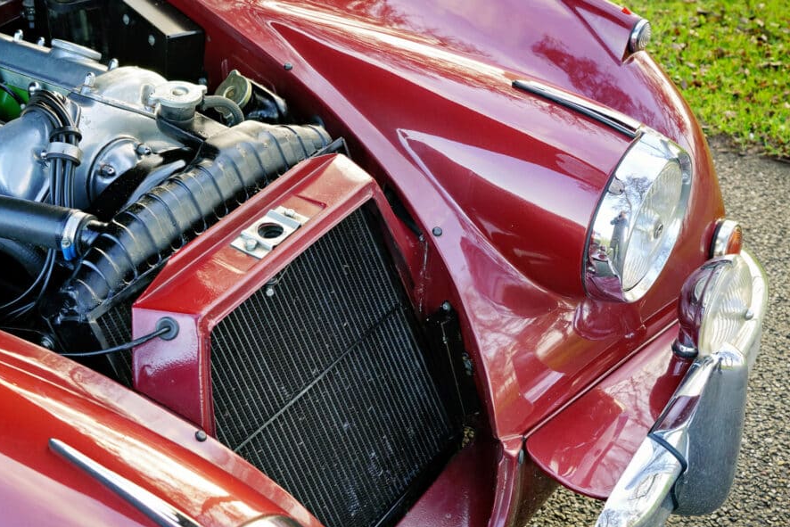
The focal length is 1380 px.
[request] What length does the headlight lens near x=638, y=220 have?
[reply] 20 cm
